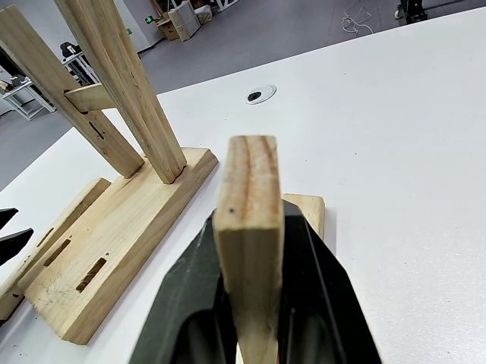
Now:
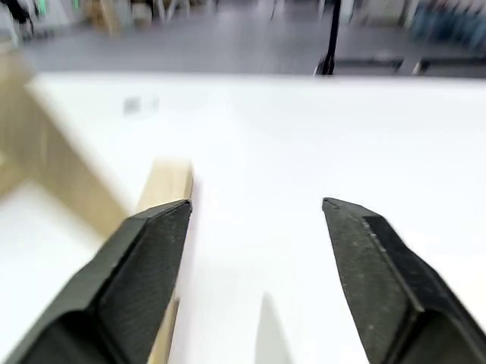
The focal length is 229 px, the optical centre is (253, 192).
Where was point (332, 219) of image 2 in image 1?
on the gripper
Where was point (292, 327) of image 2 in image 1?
out of view
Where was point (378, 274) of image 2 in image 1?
on the gripper
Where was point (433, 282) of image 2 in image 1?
on the gripper
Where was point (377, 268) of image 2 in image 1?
on the gripper
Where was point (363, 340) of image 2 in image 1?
on the gripper
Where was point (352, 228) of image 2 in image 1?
on the gripper
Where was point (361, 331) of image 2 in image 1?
on the gripper
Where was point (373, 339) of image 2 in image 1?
on the gripper
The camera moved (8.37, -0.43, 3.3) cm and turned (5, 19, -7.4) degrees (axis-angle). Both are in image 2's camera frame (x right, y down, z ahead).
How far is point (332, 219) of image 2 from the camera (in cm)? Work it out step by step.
Match in image 1: it moves with the camera, so can't triangulate
Depth by eye ≈ 9.3 cm
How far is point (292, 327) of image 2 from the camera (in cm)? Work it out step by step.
Match in image 1: out of view, so can't triangulate
Depth by eye ≈ 14.6 cm
